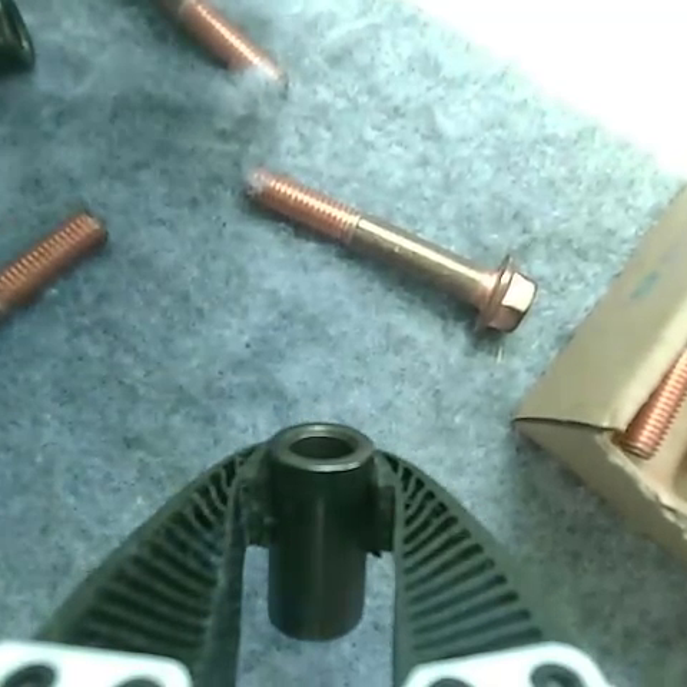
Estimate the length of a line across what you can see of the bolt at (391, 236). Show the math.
Actual size ≈ 7.1 cm
Endpoints: (270, 172), (529, 310)
Size in pixels = sqrt((529 - 270)^2 + (310 - 172)^2) = 293 px
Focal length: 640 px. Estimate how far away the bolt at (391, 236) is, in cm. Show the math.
Distance from the camera = focal length * actual size / size in pixels = 640 * 7.1 / 293 = 15.5 cm
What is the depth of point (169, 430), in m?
0.155
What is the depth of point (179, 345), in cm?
15.8
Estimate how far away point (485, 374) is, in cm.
16.3
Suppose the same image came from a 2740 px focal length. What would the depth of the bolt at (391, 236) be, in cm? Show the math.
Distance from the camera = focal length * actual size / size in pixels = 2740 * 7.1 / 293 = 66.4 cm
